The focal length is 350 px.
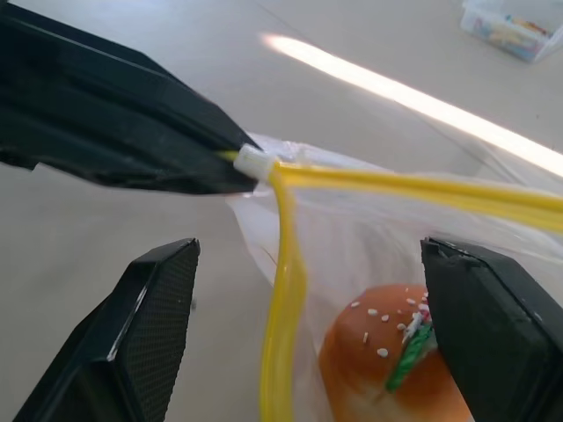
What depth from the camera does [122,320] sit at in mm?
61

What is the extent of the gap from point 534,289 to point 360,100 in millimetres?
240

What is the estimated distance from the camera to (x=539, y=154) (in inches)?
10.50

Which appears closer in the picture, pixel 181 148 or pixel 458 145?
pixel 181 148

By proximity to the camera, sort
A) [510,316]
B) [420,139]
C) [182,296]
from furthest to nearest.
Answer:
[420,139], [182,296], [510,316]

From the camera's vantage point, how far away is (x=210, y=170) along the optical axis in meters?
0.084

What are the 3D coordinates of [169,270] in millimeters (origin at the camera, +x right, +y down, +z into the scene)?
(-23, 13, 77)

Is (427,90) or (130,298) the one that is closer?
(130,298)

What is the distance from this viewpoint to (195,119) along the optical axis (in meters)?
0.082

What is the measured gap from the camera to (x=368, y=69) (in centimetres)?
31.3

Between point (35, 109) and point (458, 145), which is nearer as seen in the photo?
point (35, 109)

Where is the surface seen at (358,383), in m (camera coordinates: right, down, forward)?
(0.024, 0.050, 0.099)

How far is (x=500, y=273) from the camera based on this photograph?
6.8 centimetres

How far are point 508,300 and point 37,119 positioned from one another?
0.335 feet

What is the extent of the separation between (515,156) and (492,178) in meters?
0.042

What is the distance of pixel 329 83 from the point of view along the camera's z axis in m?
0.290

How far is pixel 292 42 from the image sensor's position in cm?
32.8

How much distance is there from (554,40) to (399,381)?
0.448m

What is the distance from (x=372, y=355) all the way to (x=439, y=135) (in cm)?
21.8

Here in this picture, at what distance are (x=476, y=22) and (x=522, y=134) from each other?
18.7 cm

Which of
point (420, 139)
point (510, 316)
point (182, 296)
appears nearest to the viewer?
point (510, 316)

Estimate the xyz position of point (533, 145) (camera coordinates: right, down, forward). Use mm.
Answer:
(205, -52, 272)

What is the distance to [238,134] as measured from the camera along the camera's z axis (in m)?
0.087
